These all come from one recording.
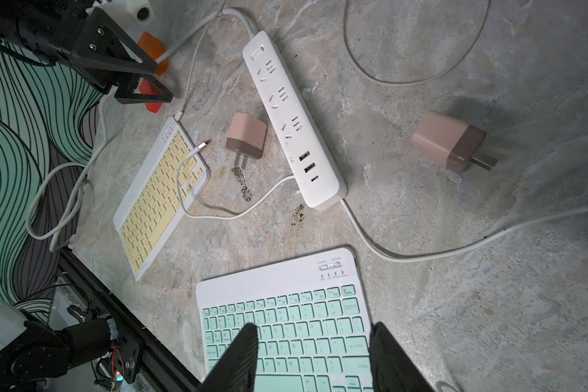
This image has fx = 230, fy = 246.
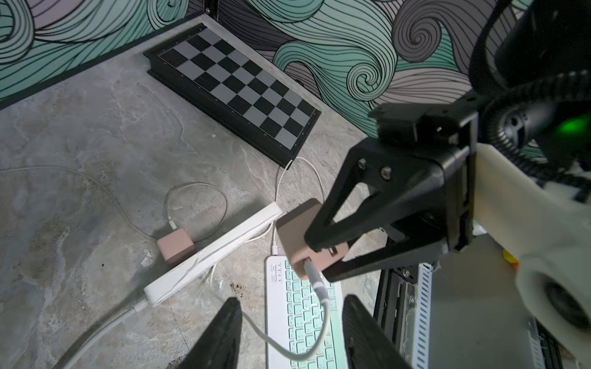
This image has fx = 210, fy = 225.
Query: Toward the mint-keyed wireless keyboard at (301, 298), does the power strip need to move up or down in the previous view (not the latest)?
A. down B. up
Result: A.
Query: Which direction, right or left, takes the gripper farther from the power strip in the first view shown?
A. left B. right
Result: A.
